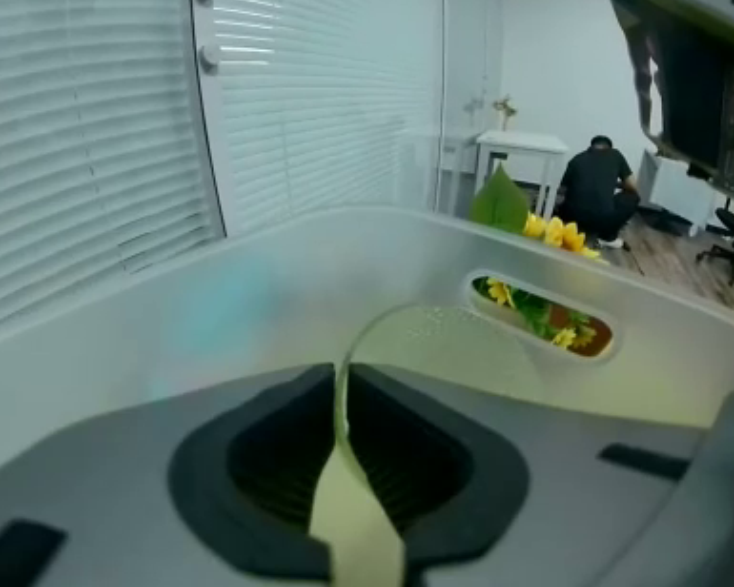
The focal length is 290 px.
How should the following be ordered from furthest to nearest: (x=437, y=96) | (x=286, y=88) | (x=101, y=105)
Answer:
(x=437, y=96) → (x=286, y=88) → (x=101, y=105)

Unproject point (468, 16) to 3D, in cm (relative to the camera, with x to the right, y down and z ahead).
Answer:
(62.3, -150.0, 110.5)

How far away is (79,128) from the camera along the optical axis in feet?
0.62

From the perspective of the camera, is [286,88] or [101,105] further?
[286,88]

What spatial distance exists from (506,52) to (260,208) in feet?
11.92

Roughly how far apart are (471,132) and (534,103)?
179.7cm

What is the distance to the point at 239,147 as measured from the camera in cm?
38.5

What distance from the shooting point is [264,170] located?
45.0cm

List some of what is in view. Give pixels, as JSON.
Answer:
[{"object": "clear cup", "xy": [454, 336]}]

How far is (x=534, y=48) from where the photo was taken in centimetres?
225.6

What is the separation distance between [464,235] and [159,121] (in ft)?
1.26

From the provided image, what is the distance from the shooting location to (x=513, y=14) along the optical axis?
2.10m

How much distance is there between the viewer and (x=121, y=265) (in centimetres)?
30.1

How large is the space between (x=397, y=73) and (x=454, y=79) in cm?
66.6

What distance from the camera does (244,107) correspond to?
36.2 centimetres

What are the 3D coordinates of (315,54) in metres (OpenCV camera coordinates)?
(-0.094, -0.461, 0.428)

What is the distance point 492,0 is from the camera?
62.36 inches

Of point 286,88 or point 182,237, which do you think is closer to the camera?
point 182,237
